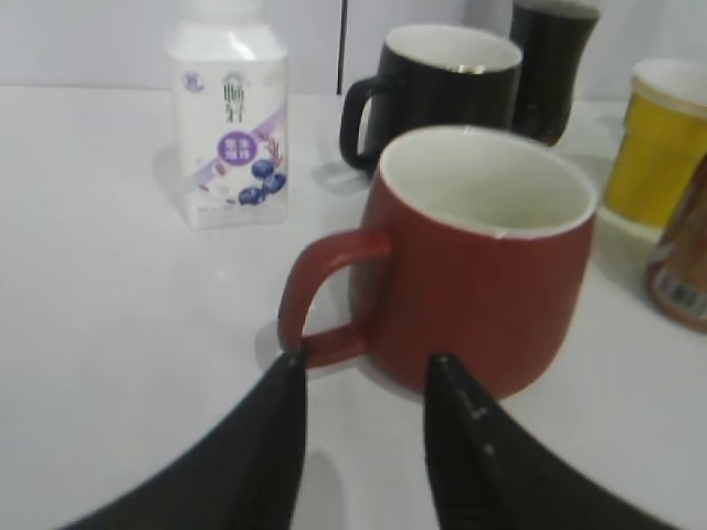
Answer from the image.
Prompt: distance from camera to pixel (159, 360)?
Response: Approximately 21.9 cm.

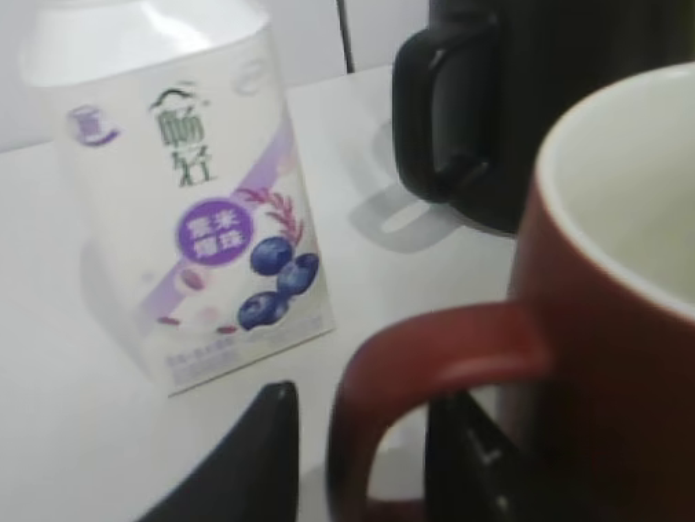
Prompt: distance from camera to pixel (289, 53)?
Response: Approximately 34.6 cm.

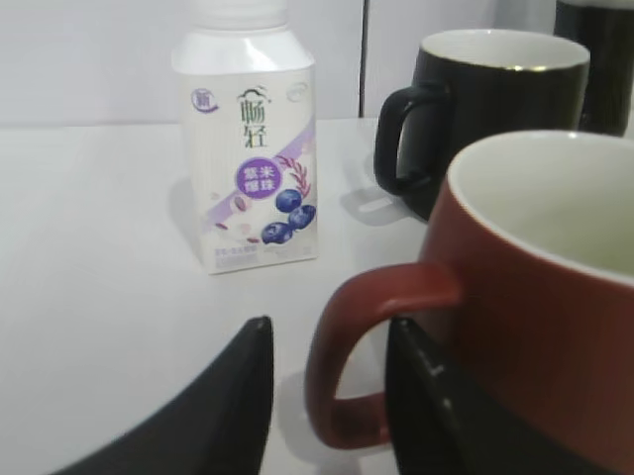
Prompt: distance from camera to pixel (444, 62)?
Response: Approximately 22.6 cm.

